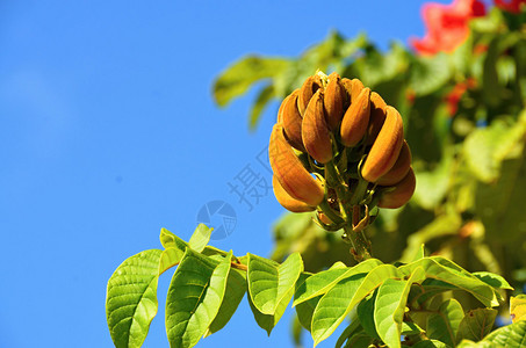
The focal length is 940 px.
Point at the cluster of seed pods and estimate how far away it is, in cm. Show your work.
Position in the image: (339, 147)
Edge pixels: (276, 122), (415, 180)
Size in the image = √((415 - 276)² + (180 - 122)²) = 151 px
Actual size ≈ 8.8 cm
Depth = focal length · actual size / size in the image = 940 · 8.8 / 151 = 54.8 cm
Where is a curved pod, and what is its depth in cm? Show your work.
Position in the image: (293, 171)
Edge pixels: (272, 129), (315, 205)
Size in the image = √((315 - 272)² + (205 - 129)²) = 87 px
Actual size ≈ 5.1 cm
Depth = focal length · actual size / size in the image = 940 · 5.1 / 87 = 55.1 cm
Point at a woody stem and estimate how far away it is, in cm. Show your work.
Position in the image: (347, 212)
Edge pixels: (331, 160), (362, 260)
Size in the image = √((362 - 331)² + (260 - 160)²) = 105 px
Actual size ≈ 6.2 cm
Depth = focal length · actual size / size in the image = 940 · 6.2 / 105 = 55.5 cm
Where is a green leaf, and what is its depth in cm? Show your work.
Position in the image: (454, 277)
Edge pixels: (402, 266), (497, 297)
Size in the image = √((497 - 402)² + (297 - 266)²) = 100 px
Actual size ≈ 5.5 cm
Depth = focal length · actual size / size in the image = 940 · 5.5 / 100 = 51.7 cm
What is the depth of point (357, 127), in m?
0.542
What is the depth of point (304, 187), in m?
0.545
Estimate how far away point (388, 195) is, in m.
0.573
